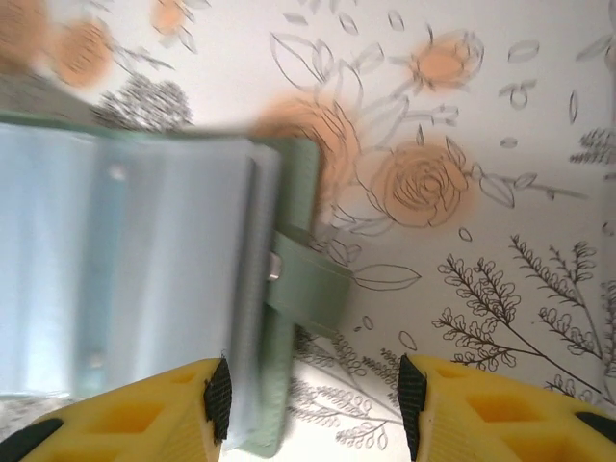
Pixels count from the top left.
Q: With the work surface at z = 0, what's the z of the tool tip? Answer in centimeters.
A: roughly 3.0 centimetres
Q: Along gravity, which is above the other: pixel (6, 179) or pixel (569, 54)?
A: pixel (6, 179)
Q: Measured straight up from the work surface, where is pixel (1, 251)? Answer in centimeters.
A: roughly 2.0 centimetres
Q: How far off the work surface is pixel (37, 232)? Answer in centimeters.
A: roughly 1.7 centimetres
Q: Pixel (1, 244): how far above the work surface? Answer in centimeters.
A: roughly 2.0 centimetres
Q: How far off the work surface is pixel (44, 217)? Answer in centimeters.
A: roughly 1.7 centimetres
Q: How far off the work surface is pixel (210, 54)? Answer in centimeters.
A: roughly 0.0 centimetres
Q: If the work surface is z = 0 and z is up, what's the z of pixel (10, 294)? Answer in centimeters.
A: roughly 1.7 centimetres
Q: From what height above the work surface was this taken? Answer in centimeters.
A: roughly 12.1 centimetres
